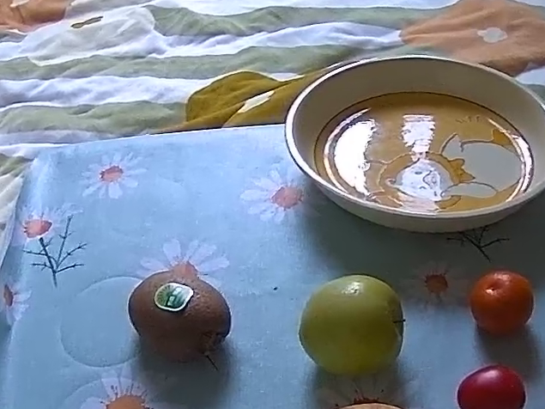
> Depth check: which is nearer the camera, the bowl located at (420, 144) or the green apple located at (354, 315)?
Going with the green apple.
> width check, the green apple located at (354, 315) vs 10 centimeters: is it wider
nope
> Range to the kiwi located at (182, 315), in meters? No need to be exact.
0.33 meters from the camera.
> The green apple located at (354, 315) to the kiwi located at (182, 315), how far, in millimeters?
Around 93 millimeters.
